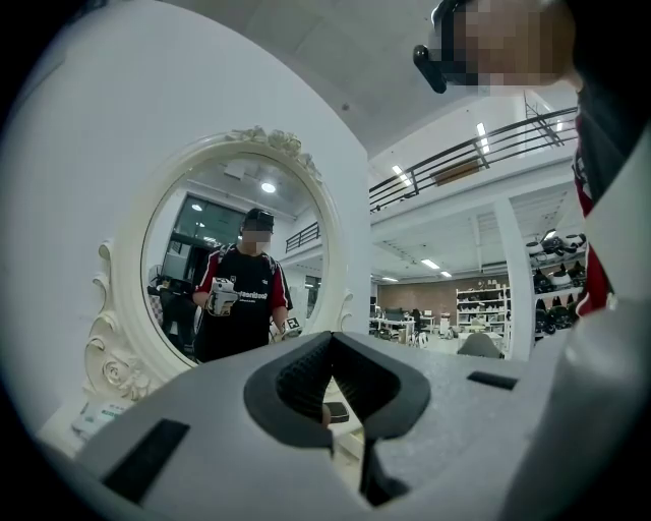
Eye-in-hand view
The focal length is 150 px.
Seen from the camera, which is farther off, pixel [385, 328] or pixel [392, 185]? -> Pixel [385, 328]
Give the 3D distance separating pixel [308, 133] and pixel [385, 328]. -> 6.02 metres
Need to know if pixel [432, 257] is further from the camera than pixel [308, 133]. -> Yep
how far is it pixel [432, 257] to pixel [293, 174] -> 5.14 metres
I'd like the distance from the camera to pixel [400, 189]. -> 2.85 metres
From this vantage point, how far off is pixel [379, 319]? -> 5.26 metres
